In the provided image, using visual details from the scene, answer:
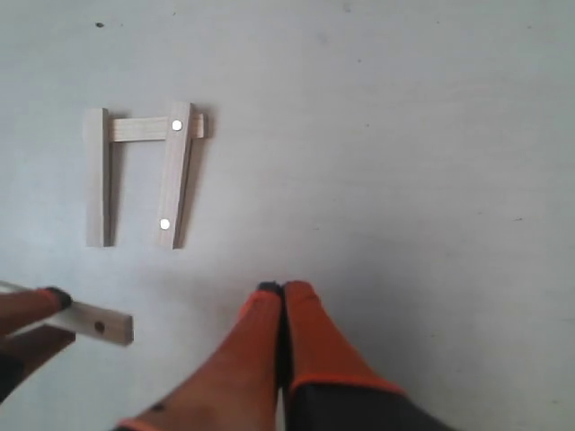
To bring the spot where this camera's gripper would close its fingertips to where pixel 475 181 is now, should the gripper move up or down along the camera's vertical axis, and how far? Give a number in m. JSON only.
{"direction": "up", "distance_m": 0.041}

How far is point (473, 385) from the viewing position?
26.2cm

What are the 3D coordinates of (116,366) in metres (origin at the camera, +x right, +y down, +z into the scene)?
(-0.130, 0.130, 0.341)

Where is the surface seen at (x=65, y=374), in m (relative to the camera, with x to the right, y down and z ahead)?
(-0.176, 0.141, 0.355)

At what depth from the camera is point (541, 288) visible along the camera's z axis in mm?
255

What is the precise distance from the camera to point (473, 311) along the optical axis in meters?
0.265

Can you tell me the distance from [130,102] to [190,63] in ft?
0.193

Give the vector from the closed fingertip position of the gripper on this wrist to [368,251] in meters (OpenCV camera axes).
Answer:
(0.054, 0.004, 0.167)

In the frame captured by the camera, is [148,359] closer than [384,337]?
No

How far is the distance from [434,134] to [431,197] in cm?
4.0

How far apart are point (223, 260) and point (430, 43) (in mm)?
203

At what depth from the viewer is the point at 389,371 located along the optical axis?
0.911ft

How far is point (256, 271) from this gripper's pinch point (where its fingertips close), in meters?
0.193

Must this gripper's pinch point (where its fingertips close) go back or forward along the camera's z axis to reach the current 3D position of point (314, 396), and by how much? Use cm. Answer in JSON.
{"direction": "back", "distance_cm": 5.3}

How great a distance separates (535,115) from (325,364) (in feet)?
0.802

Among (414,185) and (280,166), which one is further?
(280,166)

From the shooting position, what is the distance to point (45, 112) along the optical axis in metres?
0.383

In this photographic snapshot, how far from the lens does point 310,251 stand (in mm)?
300

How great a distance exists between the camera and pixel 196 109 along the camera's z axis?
33.7cm

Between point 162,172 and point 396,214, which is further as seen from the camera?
point 162,172

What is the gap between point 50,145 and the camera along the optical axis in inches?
14.87

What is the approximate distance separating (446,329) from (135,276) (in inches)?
8.90

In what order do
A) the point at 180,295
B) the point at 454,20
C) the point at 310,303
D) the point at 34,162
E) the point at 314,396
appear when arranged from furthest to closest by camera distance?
the point at 34,162 > the point at 180,295 > the point at 454,20 > the point at 310,303 > the point at 314,396

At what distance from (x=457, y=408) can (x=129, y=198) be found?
0.269m

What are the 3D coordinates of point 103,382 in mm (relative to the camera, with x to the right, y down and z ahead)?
(-140, 143, 344)

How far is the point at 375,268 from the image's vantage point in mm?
285

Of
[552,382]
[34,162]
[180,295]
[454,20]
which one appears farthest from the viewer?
[34,162]
